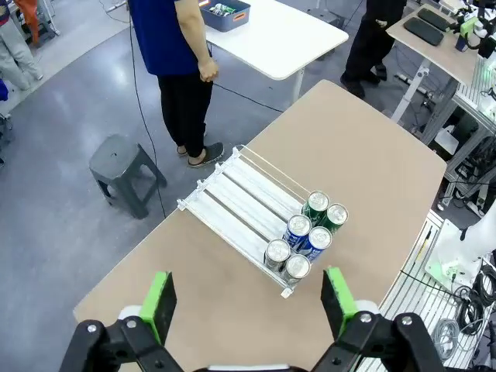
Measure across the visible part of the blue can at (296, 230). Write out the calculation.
Physical span ≈ 4.5 cm
Opposite edges: (287, 226), (306, 235)
Span in pixels = √((306 − 287)² + (235 − 226)²) = 21 px
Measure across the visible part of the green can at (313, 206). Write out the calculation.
Physical span ≈ 5.2 cm
Opposite edges: (305, 202), (324, 213)
Span in pixels = √((324 − 305)² + (213 − 202)²) = 22 px
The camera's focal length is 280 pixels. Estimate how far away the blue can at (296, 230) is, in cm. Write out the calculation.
Distance from the camera = focal length × physical span / span in pixels = 280 × 4.5 / 21 = 60.0 cm
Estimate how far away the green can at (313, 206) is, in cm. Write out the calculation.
Distance from the camera = focal length × physical span / span in pixels = 280 × 5.2 / 22 = 66.2 cm
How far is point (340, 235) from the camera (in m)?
0.735
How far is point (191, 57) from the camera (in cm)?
106.5
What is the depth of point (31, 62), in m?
2.107
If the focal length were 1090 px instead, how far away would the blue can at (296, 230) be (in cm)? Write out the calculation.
Distance from the camera = focal length × physical span / span in pixels = 1090 × 4.5 / 21 = 233.6 cm
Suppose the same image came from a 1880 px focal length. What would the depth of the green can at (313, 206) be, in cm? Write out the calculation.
Distance from the camera = focal length × physical span / span in pixels = 1880 × 5.2 / 22 = 444.4 cm
